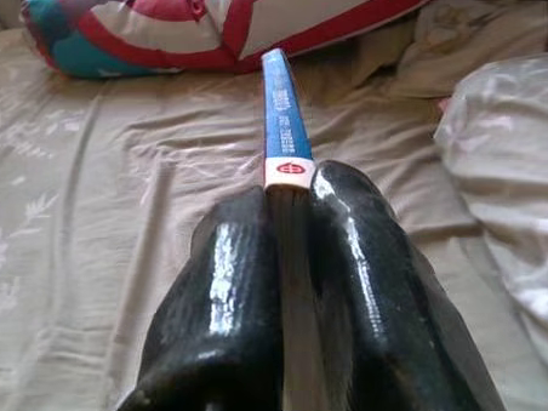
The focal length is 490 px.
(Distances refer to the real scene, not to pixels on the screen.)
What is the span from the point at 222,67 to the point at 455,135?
0.488 metres

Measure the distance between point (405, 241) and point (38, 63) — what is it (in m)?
1.298

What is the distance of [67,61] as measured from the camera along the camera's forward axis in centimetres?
100.5

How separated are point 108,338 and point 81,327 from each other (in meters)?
0.042

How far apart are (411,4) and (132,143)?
1.628 ft

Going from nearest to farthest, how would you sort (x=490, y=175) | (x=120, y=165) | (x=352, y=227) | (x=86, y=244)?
(x=352, y=227)
(x=490, y=175)
(x=86, y=244)
(x=120, y=165)

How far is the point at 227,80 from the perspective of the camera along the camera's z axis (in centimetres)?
91.5

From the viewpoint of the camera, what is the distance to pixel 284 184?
0.091 m

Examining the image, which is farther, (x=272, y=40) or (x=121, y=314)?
(x=272, y=40)

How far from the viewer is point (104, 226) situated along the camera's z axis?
2.223ft

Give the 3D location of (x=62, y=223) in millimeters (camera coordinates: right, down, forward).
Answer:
(-310, 27, 698)

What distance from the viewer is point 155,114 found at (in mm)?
874

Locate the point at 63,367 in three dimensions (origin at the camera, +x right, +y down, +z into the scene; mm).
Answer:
(-226, 174, 509)

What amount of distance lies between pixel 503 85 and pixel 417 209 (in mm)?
174

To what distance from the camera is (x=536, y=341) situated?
408 mm

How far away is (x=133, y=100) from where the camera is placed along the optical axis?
933 millimetres

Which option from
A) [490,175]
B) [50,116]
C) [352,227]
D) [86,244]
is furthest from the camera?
[50,116]

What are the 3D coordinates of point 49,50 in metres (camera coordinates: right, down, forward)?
(-0.471, -0.324, 1.001)

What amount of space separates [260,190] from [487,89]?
22.17 inches

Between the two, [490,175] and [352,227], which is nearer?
[352,227]

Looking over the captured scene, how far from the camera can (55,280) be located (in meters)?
0.613

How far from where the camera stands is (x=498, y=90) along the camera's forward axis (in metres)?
0.562

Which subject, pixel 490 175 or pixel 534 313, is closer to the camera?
pixel 534 313
